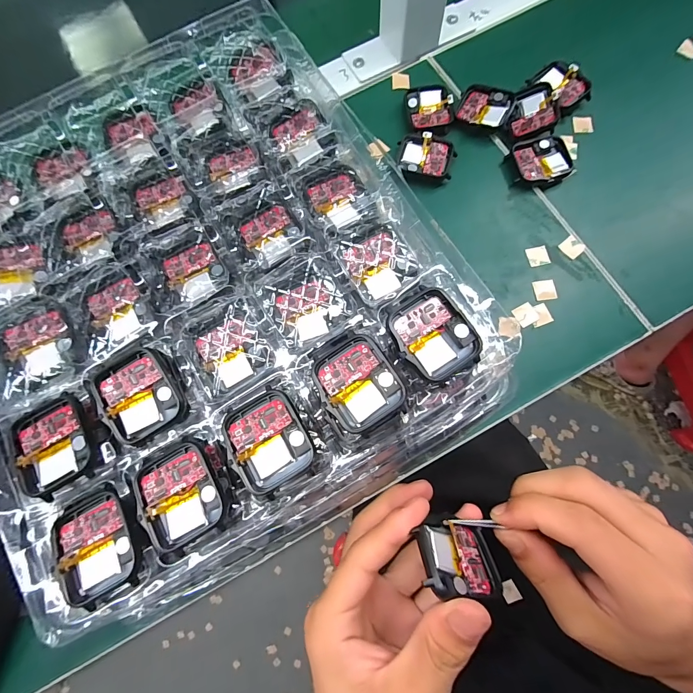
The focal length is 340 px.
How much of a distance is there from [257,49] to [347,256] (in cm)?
16.2

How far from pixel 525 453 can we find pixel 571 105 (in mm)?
311

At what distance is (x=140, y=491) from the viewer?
0.553 feet

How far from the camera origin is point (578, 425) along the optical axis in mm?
954

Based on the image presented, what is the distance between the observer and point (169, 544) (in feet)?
0.533

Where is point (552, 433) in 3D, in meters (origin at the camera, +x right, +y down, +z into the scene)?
(0.571, 0.242, 0.953)

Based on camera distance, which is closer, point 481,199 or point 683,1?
point 481,199

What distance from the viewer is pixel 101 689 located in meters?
0.820

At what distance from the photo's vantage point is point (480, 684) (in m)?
0.279

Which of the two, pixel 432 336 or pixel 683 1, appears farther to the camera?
pixel 683 1

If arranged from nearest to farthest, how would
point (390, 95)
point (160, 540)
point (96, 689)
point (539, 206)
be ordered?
1. point (160, 540)
2. point (539, 206)
3. point (390, 95)
4. point (96, 689)

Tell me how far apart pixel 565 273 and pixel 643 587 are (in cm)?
19.6

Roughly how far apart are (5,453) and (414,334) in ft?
0.711

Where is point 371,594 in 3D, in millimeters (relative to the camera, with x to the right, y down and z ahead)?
(14, 144, 198)

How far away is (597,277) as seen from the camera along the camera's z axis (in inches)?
10.06

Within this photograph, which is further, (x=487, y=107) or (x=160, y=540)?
(x=487, y=107)

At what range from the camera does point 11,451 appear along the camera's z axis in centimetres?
17.5

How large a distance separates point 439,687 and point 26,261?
0.313 meters

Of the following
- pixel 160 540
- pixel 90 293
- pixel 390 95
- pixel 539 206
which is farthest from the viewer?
pixel 390 95

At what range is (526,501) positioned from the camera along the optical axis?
0.590 feet

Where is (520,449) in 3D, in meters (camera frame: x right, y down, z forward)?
(0.172, 0.102, 0.339)

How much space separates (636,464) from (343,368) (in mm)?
1141

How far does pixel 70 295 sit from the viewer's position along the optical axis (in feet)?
0.663
